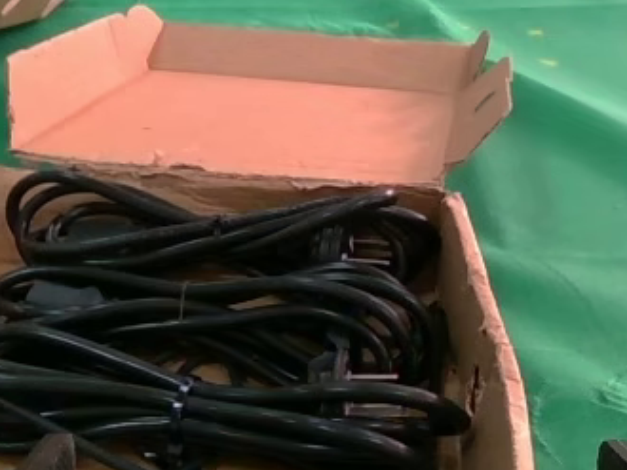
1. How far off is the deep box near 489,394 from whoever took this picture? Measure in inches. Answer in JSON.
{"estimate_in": 9.8}
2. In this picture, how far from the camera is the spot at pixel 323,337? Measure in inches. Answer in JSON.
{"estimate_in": 11.8}
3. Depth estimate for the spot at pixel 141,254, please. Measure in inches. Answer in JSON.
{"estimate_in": 13.0}
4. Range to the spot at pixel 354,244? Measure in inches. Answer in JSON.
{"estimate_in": 13.2}
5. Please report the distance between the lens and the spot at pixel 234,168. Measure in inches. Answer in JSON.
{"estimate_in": 15.2}
